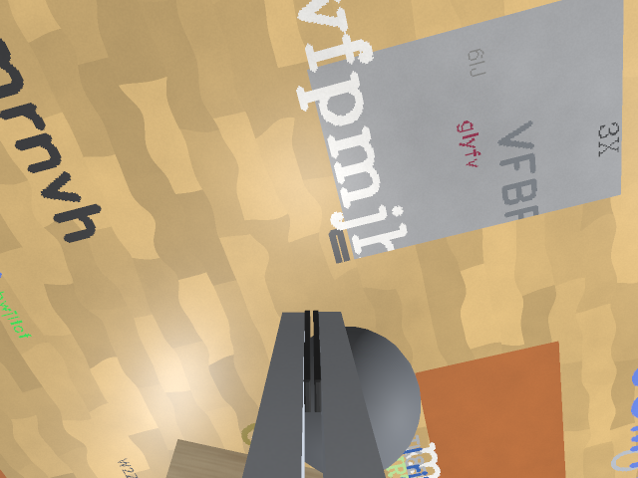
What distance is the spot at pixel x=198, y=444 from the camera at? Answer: ~26.9 cm.
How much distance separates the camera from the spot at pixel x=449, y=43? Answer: ~18.7 cm.
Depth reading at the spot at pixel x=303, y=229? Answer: ~21.8 cm.
